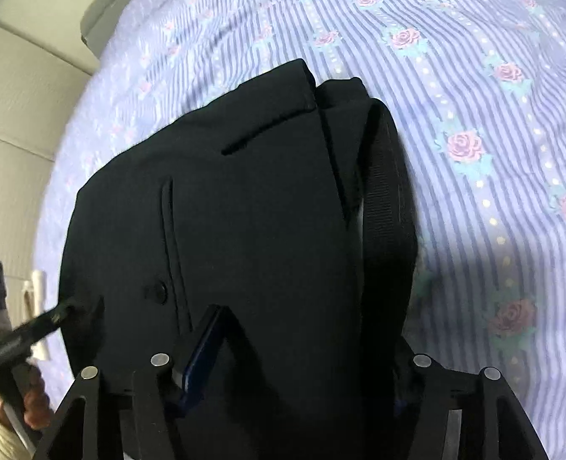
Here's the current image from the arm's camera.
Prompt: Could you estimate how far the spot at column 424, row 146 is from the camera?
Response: 10.7 cm

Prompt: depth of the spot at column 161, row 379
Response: 6.7 cm

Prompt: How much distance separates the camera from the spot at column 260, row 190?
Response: 12.5 cm

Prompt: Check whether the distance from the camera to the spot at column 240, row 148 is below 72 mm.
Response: No

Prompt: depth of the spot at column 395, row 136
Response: 11.3 cm

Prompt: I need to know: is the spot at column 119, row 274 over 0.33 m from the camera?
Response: No

